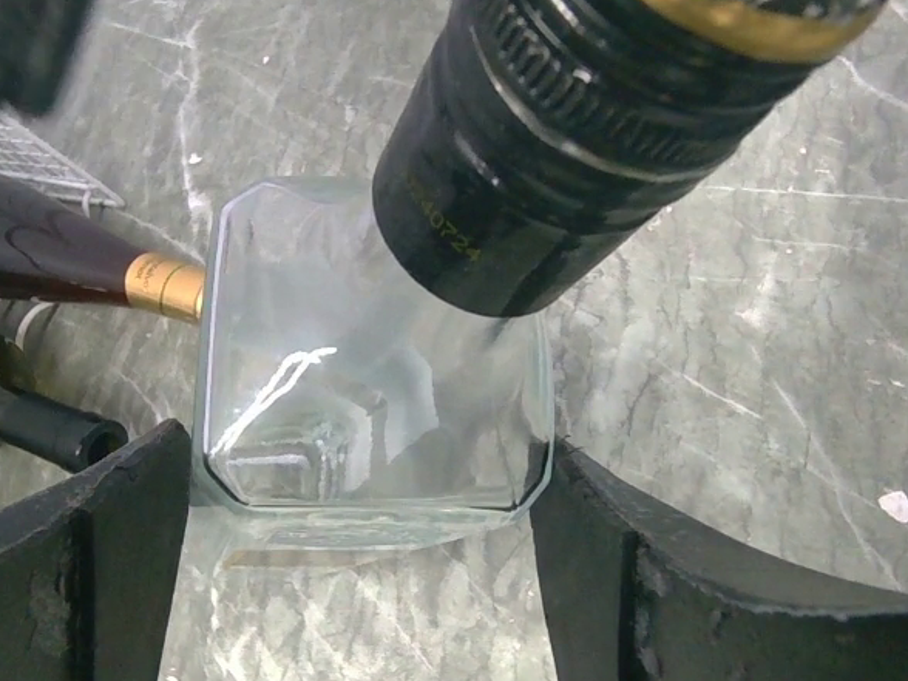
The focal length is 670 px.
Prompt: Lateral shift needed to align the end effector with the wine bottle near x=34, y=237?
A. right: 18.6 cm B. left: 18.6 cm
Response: B.

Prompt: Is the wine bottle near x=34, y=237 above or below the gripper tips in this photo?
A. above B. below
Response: A.

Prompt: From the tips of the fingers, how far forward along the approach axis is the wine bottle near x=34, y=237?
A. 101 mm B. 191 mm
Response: B.

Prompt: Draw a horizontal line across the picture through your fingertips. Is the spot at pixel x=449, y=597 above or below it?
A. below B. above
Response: A.

